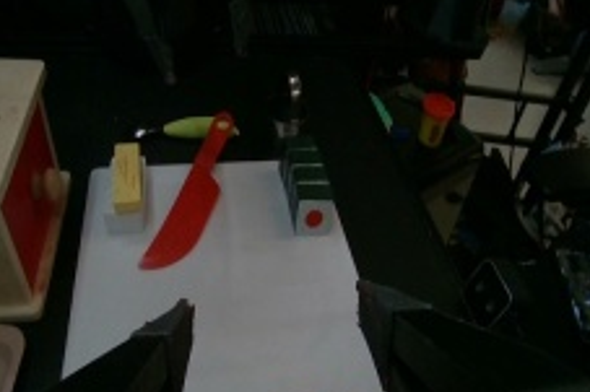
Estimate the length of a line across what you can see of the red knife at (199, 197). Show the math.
True span ≈ 3.4 cm
Edge pixels: (183, 189), (213, 204)
Apparent span = sqrt((213 - 183)^2 + (204 - 189)^2) = 34 px
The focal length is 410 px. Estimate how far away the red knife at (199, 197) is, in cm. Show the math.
Depth = focal length * true span / apparent span = 410 * 3.4 / 34 = 41.0 cm
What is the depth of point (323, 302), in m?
0.383
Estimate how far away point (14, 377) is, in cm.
30.6
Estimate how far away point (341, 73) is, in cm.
63.4
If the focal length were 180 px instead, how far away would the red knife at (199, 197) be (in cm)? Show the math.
Depth = focal length * true span / apparent span = 180 * 3.4 / 34 = 18.0 cm
